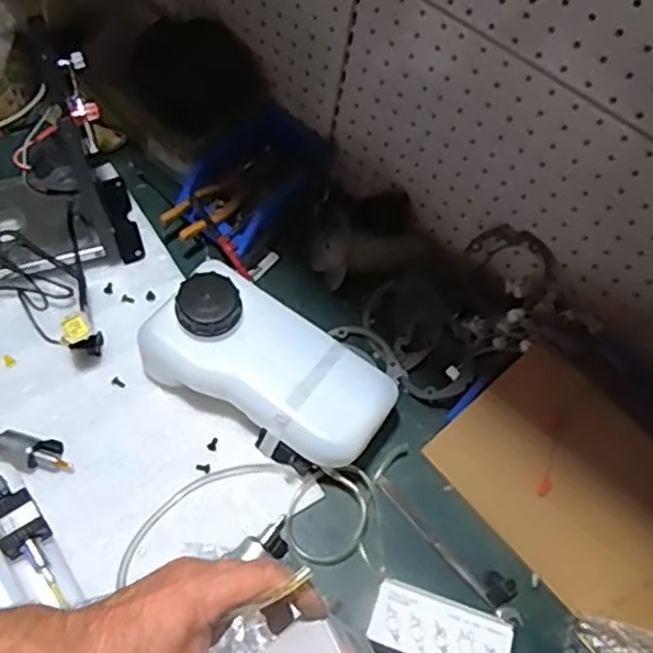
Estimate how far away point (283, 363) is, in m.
0.69
